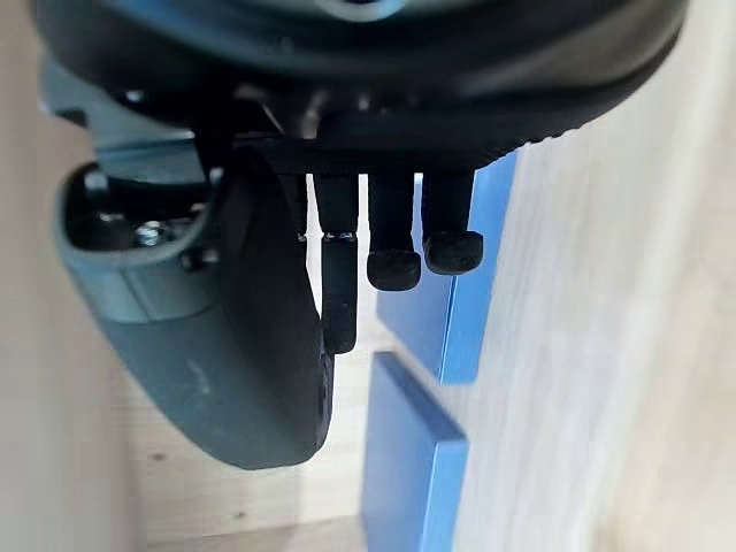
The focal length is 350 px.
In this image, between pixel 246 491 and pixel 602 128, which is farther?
pixel 246 491

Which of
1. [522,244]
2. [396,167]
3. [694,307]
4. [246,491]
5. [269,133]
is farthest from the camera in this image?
[246,491]

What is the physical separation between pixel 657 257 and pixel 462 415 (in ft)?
0.709

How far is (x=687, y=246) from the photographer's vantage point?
6.30 inches

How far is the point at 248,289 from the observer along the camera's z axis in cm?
5.6

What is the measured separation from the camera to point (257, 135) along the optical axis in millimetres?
62

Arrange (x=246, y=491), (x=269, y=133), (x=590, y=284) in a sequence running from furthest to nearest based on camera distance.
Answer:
(x=246, y=491) → (x=590, y=284) → (x=269, y=133)

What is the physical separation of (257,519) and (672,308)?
1.904 feet

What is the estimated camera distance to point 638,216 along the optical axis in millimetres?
177

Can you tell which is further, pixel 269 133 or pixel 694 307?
pixel 694 307

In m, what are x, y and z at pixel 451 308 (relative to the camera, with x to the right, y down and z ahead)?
(0.066, 0.024, 0.293)

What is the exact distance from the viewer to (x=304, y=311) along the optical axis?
0.072 m

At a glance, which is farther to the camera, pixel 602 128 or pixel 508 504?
pixel 508 504

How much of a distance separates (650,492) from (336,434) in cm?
41.0

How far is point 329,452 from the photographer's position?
1.705 feet

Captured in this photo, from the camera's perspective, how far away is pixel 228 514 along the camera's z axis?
503 millimetres

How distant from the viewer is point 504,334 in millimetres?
272

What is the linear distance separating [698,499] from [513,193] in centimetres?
20.1

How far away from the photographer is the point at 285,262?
2.55 inches

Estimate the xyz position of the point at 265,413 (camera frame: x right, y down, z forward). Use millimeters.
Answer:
(-21, 26, 67)

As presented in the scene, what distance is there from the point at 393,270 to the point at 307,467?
483mm

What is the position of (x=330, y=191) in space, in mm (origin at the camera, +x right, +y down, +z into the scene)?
(-16, -34, 132)

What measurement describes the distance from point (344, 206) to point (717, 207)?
16.3cm
